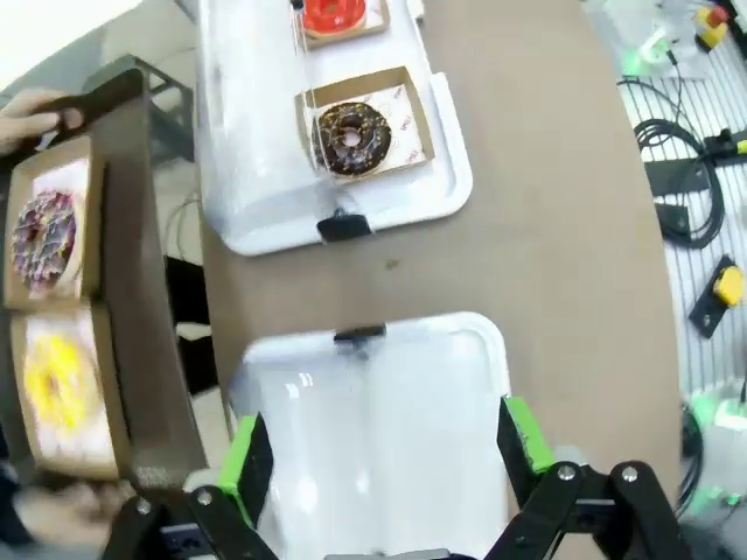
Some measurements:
* **shallower of the red glazed donut located at 325,16 and the cardboard box located at 68,168:** The cardboard box
* **the chocolate donut located at 341,119/the yellow donut located at 63,393 closer to camera:** The yellow donut
* **the chocolate donut located at 341,119 width (real):** 3.6 inches
